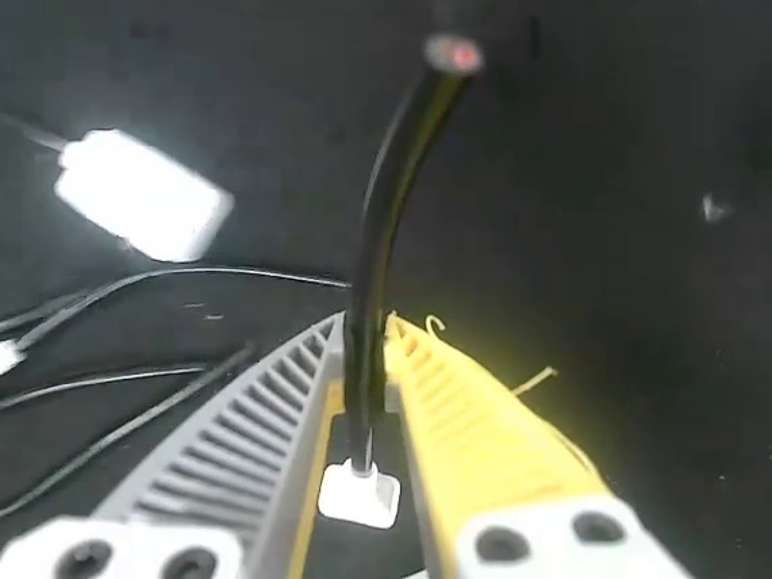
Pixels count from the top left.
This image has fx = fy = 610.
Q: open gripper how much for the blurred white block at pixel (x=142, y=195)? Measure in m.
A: around 0.035 m
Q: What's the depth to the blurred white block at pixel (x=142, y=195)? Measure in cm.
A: around 23.1 cm
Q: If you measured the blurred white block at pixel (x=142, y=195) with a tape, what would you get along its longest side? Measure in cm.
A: around 6.6 cm
